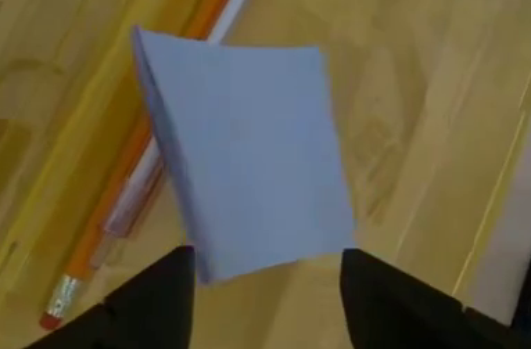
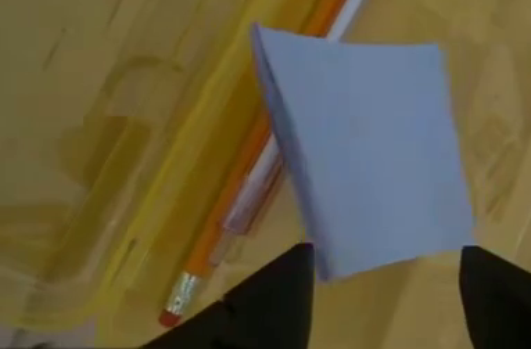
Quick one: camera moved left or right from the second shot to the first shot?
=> right
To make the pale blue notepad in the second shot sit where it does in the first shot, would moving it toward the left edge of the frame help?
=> yes
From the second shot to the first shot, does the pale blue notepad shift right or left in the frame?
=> left
